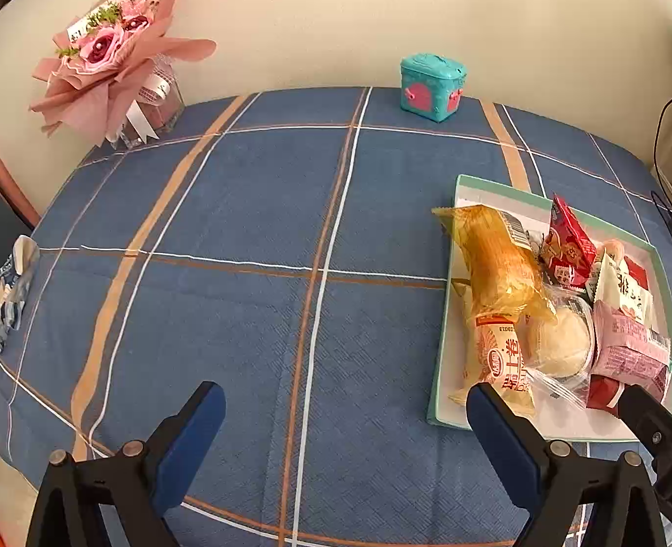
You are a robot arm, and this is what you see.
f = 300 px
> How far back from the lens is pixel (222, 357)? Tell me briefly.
Somewhere near 211 millimeters.
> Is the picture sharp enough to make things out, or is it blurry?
Fairly sharp and clear
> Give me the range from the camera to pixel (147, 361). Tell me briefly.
212 millimeters, roughly.
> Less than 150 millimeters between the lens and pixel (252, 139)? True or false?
false
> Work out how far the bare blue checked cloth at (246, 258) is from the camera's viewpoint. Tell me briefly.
260 millimeters or so.
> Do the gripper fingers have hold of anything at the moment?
No, they look empty
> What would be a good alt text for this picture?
Two robot grippers reach over a blue checked tablecloth with a tray of packaged snacks, a small teal container and a wrapped pink bouquet.
